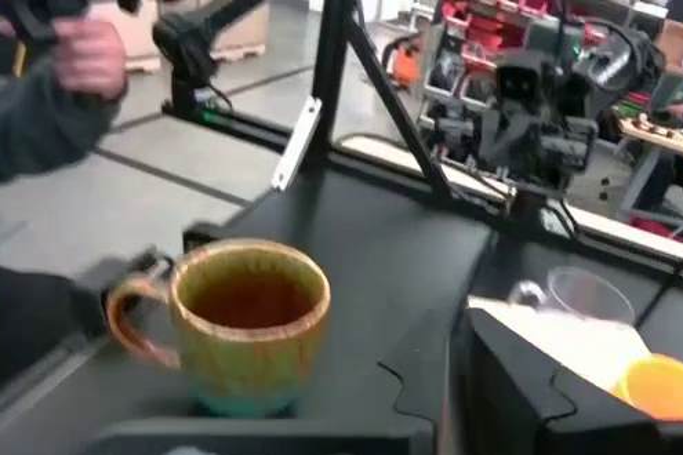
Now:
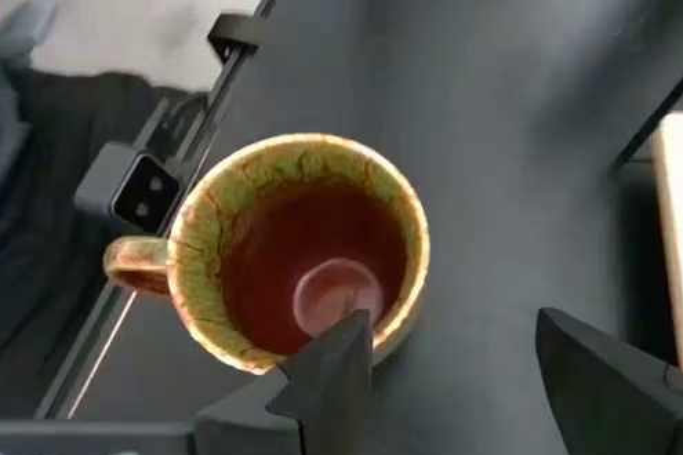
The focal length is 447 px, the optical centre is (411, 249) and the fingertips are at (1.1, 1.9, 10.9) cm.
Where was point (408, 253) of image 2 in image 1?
[314, 311]
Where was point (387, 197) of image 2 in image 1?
[306, 282]
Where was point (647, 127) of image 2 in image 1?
[461, 303]
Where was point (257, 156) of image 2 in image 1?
[235, 252]
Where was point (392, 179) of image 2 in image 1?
[313, 272]
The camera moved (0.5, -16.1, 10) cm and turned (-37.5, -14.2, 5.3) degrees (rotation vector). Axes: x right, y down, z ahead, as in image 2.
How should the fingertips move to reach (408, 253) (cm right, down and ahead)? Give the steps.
Same point in image 1: (314, 311)
Lens distortion: small
Without the rotation = (314, 311) rotated by (37.5, 14.2, -5.3) degrees = (417, 1)
Disparity in y = 1 − 253 = -252 px
Pixels from centre = 1 − 249 = -248 px
Depth = (focal length × move down − pixels from centre × move ahead) / disparity = (447 × (-16.1) − (-248) × 10) / (-252) = (-7196.7 − (-2480)) / (-252) = -4716.7 / (-252) = 18.7 cm
Right of the camera = (x − centre x) × depth / focal length = (408 − 411) × 18.7 / 447 = -0.1 cm
Down from the camera = (y − centre y) × depth / focal length = (253 − 249) × 18.7 / 447 = 0.2 cm
From the fingertips = (right, down, depth) − fingertips = (-0.1, 0.2, 18.7) − (1.1, 1.9, 10.9) = (-1.2, -1.7, 7.8) cm
Is that point where the fingertips would close? no
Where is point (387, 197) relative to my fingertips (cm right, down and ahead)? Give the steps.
Same point in image 1: (306, 282)
Lens distortion: small
Without the rotation = (306, 282) rotated by (37.5, 14.2, -5.3) degrees = (403, -35)
Disparity in y = -35 − 197 = -232 px
Pixels from centre = -35 − 249 = -284 px
Depth = (focal length × move down − pixels from centre × move ahead) / disparity = (447 × (-16.1) − (-284) × 10) / (-232) = (-7196.7 − (-2840)) / (-232) = -4356.7 / (-232) = 18.8 cm
Right of the camera = (x − centre x) × depth / focal length = (387 − 411) × 18.8 / 447 = -1.0 cm
Down from the camera = (y − centre y) × depth / focal length = (197 − 249) × 18.8 / 447 = -2.2 cm
From the fingertips = (right, down, depth) − fingertips = (-1.0, -2.2, 18.8) − (1.1, 1.9, 10.9) = (-2.1, -4.1, 7.9) cm
Is that point where the fingertips would close? no
